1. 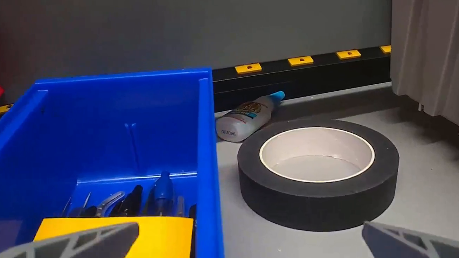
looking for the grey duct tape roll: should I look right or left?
right

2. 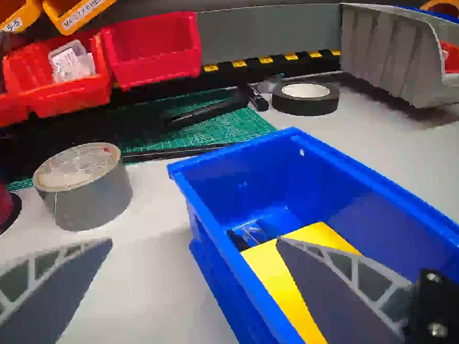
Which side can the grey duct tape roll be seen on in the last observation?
left

